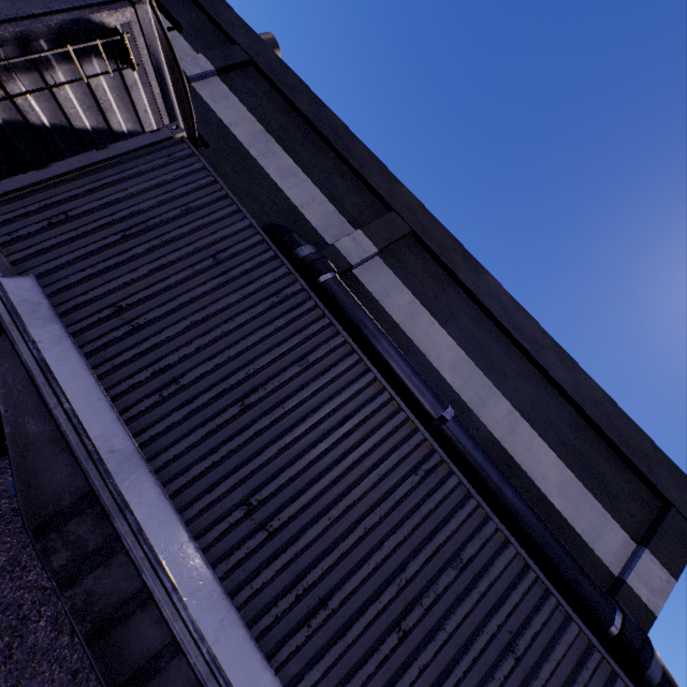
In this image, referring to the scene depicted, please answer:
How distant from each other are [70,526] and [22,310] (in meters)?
2.11

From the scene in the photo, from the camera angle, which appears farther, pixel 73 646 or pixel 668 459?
pixel 668 459

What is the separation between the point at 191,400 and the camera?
3490mm

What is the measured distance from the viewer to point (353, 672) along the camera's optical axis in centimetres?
290

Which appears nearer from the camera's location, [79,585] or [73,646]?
[79,585]

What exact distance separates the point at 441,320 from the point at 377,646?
813cm

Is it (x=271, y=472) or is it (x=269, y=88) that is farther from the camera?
(x=269, y=88)

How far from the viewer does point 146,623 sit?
2736mm

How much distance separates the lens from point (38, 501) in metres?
2.92

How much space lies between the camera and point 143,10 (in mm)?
5137

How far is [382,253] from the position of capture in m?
10.5

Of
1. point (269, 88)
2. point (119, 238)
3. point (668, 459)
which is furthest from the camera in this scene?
point (269, 88)

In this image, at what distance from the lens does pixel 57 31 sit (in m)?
4.75

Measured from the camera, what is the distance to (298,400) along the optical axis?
3.66m

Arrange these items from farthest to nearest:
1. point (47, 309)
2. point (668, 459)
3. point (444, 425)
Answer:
1. point (668, 459)
2. point (444, 425)
3. point (47, 309)

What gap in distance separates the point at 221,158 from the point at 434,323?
8420mm

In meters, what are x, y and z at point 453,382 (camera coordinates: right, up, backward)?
(2.97, -1.06, -9.28)

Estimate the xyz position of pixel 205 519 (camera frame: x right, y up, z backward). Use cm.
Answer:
(-127, -161, -316)

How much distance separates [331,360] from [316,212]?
8041mm

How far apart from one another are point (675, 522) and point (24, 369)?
43.4ft

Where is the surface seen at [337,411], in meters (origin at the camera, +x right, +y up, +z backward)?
(-0.06, -0.74, -3.72)

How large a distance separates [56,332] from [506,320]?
33.0 feet

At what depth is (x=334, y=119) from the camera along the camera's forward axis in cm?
1201
